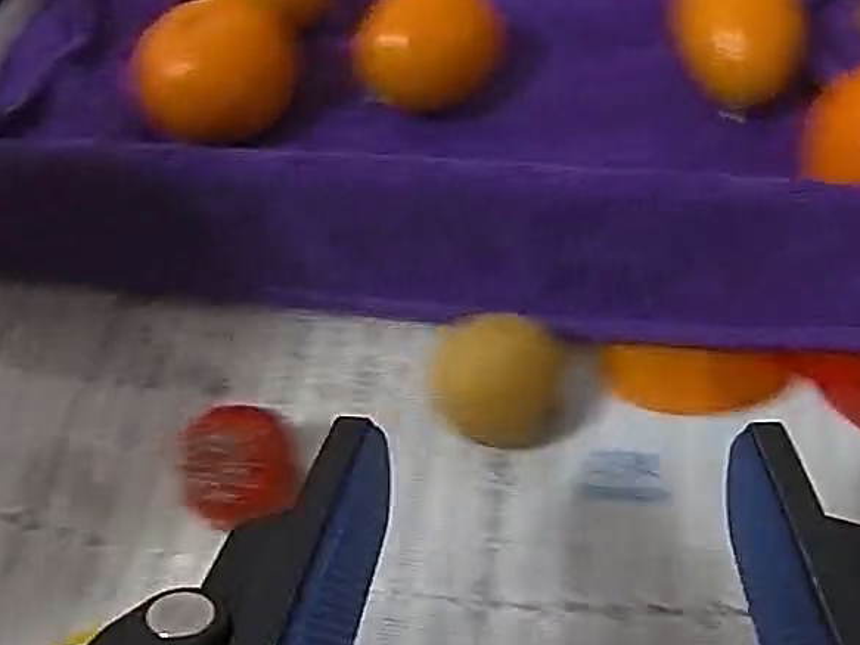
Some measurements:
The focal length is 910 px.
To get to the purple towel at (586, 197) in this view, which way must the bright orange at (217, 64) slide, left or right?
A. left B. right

B. right

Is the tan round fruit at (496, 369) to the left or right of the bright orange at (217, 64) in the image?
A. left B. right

B. right

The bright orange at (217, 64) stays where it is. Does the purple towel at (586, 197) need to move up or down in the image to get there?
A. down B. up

B. up

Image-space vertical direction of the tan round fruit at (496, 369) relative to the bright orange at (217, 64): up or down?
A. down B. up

A. down

